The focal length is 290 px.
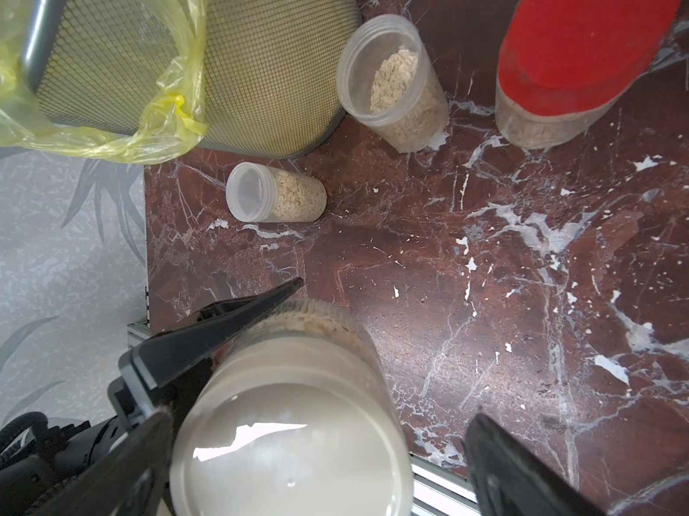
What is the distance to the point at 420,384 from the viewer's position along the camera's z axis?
0.35 m

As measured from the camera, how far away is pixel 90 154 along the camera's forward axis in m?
0.20

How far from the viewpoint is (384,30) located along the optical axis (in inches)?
8.49

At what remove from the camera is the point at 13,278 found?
17.72 inches

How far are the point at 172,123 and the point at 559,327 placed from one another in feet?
1.18

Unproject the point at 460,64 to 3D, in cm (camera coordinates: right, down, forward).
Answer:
(11.1, -17.6, 30.2)

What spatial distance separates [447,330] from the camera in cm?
33.2

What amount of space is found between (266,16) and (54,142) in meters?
0.17

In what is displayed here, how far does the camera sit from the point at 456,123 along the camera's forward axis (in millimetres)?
309

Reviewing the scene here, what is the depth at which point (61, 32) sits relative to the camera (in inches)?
4.79

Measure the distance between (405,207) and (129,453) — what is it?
0.31 m

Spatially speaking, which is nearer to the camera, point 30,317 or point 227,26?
point 227,26

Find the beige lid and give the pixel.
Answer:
(291, 453)

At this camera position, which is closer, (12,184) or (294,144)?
(294,144)

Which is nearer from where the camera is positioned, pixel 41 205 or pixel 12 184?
pixel 12 184

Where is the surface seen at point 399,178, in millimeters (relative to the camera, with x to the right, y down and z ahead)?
(58, -82, 338)

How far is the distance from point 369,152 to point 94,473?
0.34 m

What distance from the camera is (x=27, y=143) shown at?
0.16 meters
